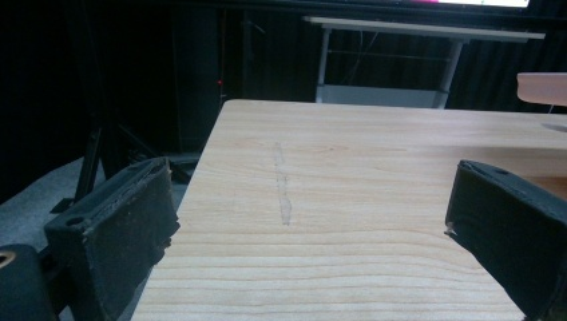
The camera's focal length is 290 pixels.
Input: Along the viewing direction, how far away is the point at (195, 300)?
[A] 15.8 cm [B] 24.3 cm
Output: [A]
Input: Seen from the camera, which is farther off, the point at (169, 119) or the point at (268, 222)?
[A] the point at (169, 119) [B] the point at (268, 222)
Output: [A]
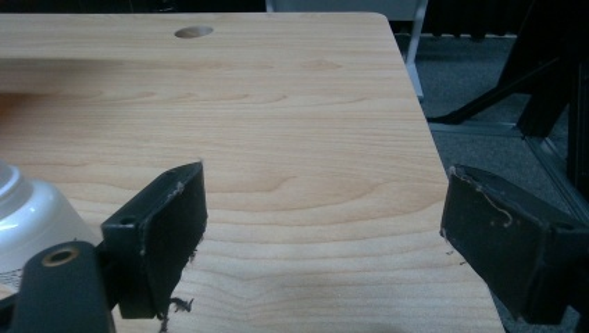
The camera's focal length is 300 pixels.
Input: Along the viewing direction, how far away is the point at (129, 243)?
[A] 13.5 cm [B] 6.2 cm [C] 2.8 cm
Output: [B]
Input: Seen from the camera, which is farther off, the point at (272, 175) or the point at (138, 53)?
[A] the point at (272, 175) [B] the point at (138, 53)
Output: [B]
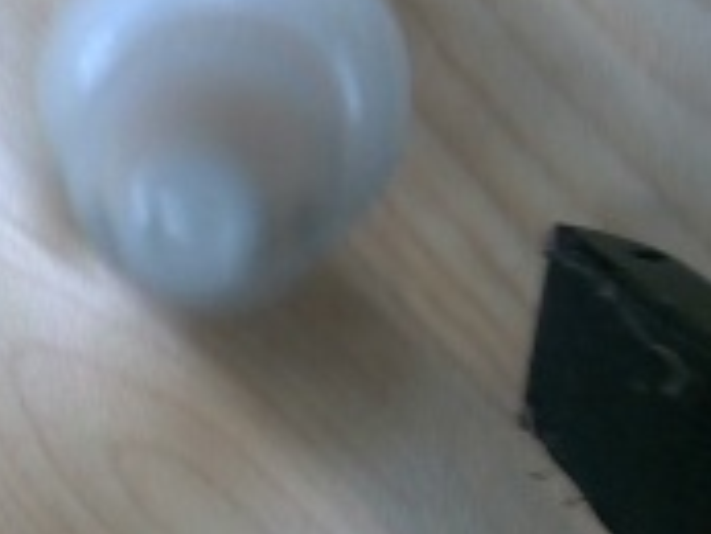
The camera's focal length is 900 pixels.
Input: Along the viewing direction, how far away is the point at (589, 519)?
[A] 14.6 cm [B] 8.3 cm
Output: [A]
